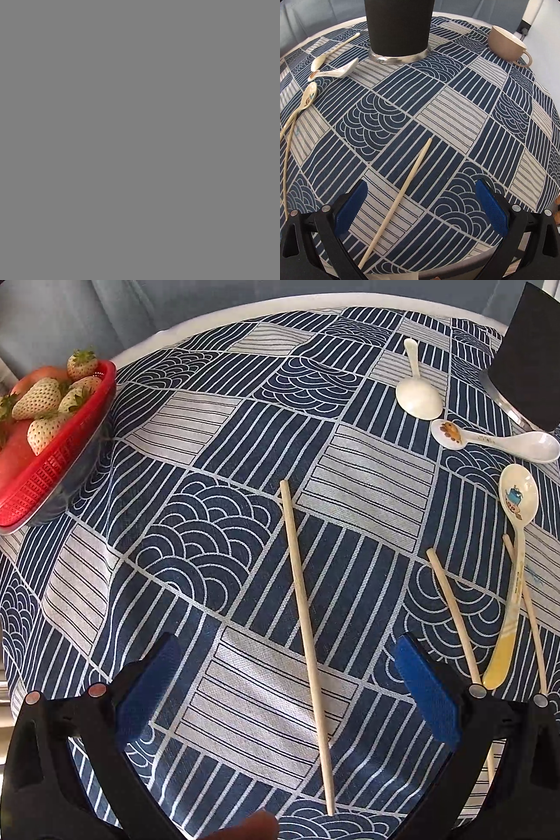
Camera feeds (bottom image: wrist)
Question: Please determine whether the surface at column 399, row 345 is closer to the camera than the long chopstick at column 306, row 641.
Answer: Nope.

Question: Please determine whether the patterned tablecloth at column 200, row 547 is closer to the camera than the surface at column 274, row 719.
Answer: Nope.

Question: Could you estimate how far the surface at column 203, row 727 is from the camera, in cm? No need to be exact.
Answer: The surface at column 203, row 727 appears at a camera distance of 12cm.

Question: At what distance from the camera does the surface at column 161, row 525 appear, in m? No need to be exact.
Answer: The distance from the camera to the surface at column 161, row 525 is 0.15m.

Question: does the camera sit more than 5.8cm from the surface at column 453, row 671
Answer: Yep.

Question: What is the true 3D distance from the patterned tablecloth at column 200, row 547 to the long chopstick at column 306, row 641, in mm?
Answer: distance from the patterned tablecloth at column 200, row 547 to the long chopstick at column 306, row 641 is roughly 77mm

